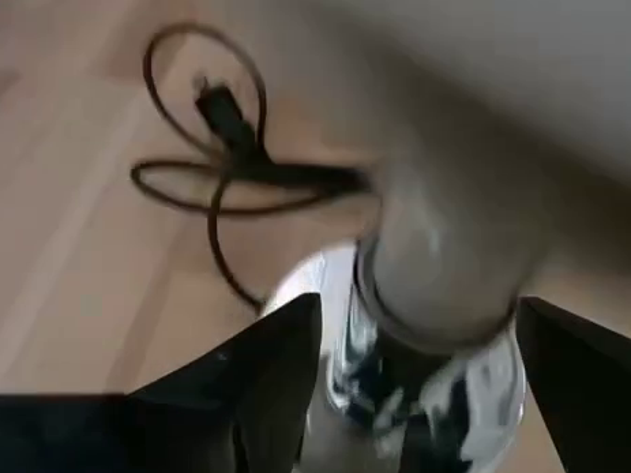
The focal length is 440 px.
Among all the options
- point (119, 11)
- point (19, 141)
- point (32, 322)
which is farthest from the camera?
point (119, 11)

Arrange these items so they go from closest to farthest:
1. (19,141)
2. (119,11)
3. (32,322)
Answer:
1. (32,322)
2. (19,141)
3. (119,11)

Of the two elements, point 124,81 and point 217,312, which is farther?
point 124,81

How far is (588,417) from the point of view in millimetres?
70

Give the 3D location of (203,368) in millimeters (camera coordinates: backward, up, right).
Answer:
(-70, -20, -17)

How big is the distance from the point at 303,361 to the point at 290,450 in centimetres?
1.7

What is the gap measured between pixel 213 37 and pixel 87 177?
4.71 inches

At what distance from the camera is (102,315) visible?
0.18 meters

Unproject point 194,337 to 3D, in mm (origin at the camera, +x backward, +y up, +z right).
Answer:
(-171, -38, -45)

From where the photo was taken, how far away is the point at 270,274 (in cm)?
18.6

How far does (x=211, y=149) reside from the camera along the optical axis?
8.81 inches

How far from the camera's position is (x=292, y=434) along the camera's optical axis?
0.09m

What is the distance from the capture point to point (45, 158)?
218 millimetres

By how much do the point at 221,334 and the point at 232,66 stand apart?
0.16 m

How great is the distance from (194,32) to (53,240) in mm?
154

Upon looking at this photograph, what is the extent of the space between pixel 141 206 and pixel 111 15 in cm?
15.0

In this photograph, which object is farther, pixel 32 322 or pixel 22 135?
pixel 22 135

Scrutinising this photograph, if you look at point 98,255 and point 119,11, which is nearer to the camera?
point 98,255

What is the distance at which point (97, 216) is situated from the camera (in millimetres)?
201

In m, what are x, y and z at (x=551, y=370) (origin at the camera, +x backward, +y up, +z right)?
(-0.082, -0.027, 0.047)

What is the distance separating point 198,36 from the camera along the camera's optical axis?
0.901 feet

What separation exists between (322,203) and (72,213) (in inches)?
4.21

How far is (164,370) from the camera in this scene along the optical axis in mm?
165
